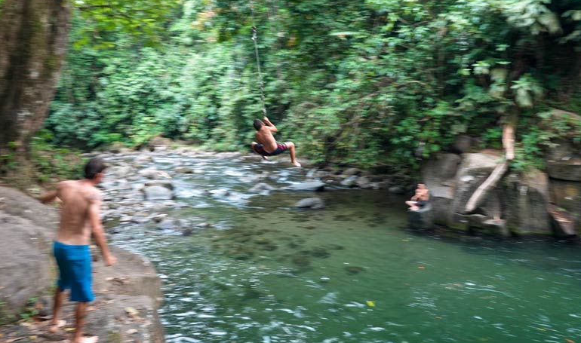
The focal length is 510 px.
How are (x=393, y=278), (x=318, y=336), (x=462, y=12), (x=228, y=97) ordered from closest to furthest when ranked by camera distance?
(x=318, y=336) → (x=393, y=278) → (x=462, y=12) → (x=228, y=97)

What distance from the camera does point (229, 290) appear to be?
300 inches

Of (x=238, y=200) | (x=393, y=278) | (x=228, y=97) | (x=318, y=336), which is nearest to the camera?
(x=318, y=336)

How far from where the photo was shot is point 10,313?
501 cm

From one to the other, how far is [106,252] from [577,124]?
361 inches

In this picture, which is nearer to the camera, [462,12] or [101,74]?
[462,12]

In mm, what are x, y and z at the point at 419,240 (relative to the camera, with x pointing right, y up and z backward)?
(2536, -1353, -10003)

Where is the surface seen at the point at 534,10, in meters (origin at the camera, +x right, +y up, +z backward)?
(4.47, 2.95, -9.25)

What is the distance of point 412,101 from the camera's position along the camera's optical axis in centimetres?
1122

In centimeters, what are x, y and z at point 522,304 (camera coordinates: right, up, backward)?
(322, -185, -703)

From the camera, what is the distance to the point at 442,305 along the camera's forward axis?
7053 mm

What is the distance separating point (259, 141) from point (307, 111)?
3.51m

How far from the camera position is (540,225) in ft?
32.7

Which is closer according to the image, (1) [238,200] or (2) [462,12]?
(2) [462,12]

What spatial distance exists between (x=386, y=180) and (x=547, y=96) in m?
5.50

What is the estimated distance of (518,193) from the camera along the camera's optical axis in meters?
9.93

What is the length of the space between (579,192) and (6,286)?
9657 mm

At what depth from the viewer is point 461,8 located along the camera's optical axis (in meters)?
10.2

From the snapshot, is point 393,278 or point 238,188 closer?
point 393,278

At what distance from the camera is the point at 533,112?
10.5 metres

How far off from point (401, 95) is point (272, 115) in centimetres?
910

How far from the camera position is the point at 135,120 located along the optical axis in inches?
1049

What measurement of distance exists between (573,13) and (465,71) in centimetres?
225
